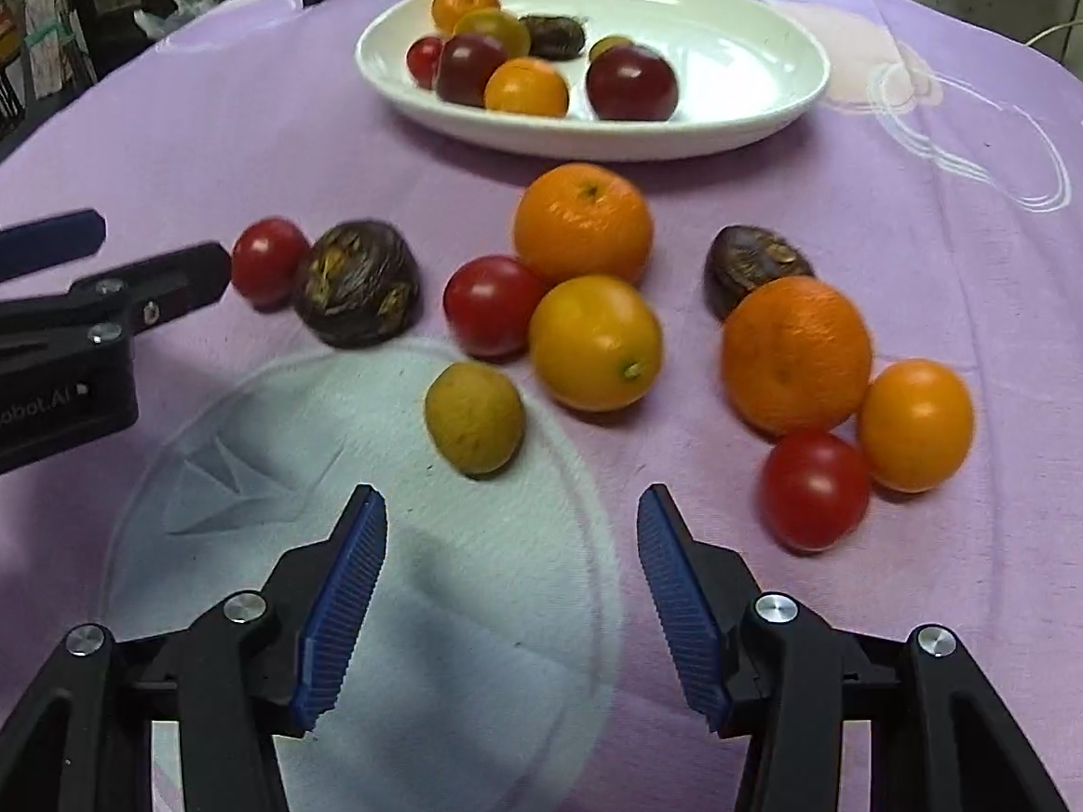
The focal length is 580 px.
<question>Quick one: tapping the yellow-orange tomato seen at (595, 337) to move it farther from the red tomato seen at (813, 480). left or right side, as seen in the image?
[A] right
[B] left</question>
<answer>[A]</answer>
<question>Suppose I rotate this shot 90° counterclockwise to make it portrait. Will the yellow-orange tomato seen at (595, 337) sit higher or lower in the frame than the red tomato seen at (813, 480)?
[A] higher
[B] lower</question>
<answer>[B]</answer>
<question>Discarding the one that sits lower in the picture, which of the red tomato seen at (813, 480) or the orange fruit seen at (797, 345) is kept?
[A] the red tomato
[B] the orange fruit</question>
<answer>[B]</answer>
